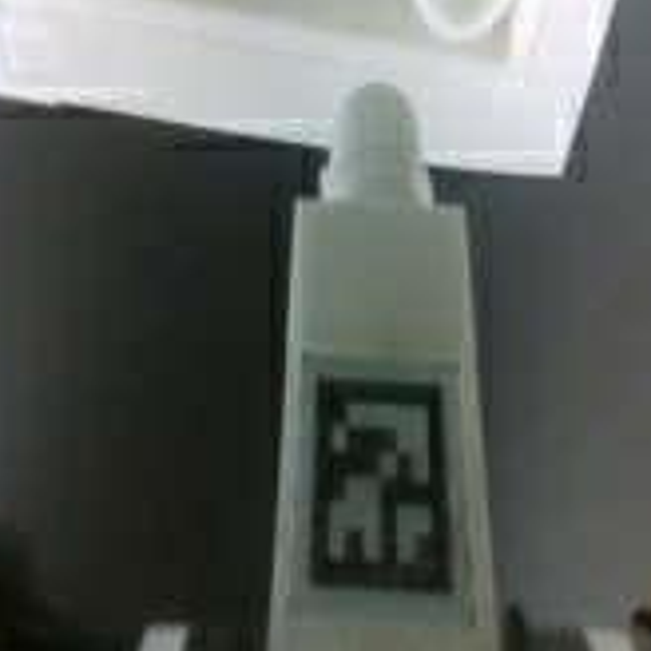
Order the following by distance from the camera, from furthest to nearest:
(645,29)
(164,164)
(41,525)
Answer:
(41,525)
(164,164)
(645,29)

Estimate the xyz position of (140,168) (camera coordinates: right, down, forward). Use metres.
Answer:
(-0.076, -0.036, 0.258)

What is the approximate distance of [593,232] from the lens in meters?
0.268

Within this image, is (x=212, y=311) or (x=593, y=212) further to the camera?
(x=212, y=311)

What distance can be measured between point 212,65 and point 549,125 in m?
0.111

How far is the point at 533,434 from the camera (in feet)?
1.096

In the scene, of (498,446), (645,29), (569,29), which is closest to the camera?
(569,29)

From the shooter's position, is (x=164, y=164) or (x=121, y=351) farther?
(x=121, y=351)

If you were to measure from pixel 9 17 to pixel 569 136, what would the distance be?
0.181 metres

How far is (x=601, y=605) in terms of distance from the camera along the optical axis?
418 mm

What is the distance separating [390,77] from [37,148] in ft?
0.482

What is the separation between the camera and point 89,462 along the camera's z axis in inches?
14.01

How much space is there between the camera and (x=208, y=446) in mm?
346

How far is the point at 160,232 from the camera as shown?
0.900 feet

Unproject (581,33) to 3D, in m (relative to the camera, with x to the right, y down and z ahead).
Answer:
(0.078, -0.050, 0.190)

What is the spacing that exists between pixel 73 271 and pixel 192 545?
14.4 cm

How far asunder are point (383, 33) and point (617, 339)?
0.168 m

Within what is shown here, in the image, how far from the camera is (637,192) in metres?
0.257

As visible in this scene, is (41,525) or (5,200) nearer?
(5,200)

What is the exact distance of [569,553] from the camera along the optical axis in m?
0.389

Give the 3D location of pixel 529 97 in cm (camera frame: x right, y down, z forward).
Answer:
(6.6, -4.2, 20.1)

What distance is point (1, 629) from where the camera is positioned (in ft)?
1.347

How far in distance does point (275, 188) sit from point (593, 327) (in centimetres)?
15.5
